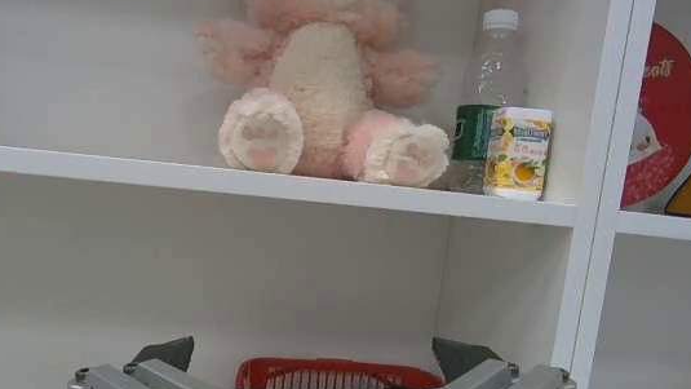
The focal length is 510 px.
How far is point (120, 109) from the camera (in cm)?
59.3
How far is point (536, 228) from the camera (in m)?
0.46
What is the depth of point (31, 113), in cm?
58.3
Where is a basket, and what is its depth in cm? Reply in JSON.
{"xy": [265, 372], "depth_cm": 62.7}
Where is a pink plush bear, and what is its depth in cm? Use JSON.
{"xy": [319, 69], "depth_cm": 48.6}
